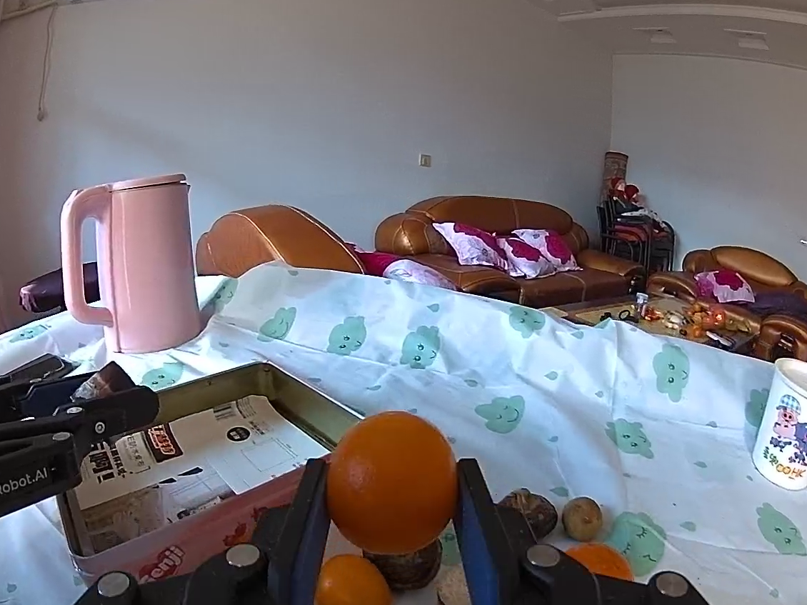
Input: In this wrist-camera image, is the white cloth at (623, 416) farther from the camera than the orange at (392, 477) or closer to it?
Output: farther
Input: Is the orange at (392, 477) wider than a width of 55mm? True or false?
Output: false
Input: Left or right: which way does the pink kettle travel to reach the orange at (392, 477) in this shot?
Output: right
